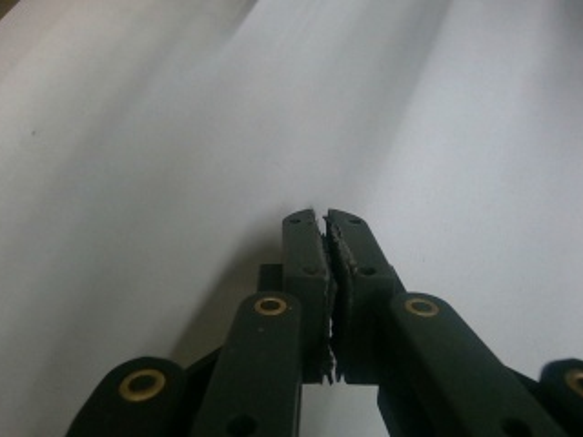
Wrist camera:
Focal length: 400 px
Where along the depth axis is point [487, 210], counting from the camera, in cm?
13 cm
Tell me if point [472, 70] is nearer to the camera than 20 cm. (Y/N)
Y
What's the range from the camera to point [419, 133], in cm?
13 cm
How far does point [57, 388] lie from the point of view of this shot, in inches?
4 in
